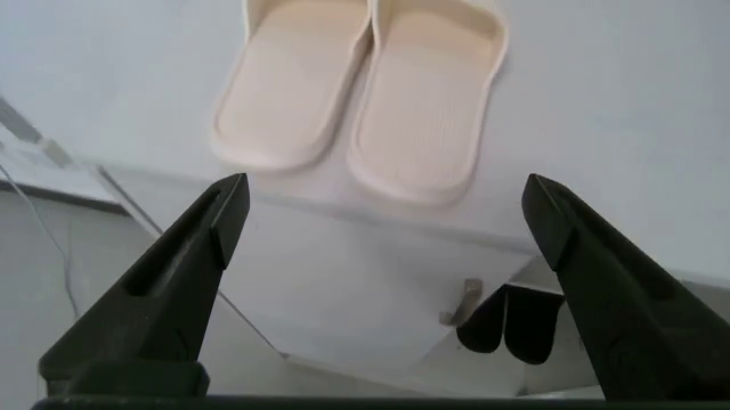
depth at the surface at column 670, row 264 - 189 mm.
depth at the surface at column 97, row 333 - 66 mm.
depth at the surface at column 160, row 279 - 82 mm.
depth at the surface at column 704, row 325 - 69 mm.
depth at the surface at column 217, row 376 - 766 mm.
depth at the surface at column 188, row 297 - 84 mm.
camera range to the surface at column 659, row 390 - 68 mm.
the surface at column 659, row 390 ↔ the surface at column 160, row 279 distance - 102 mm.
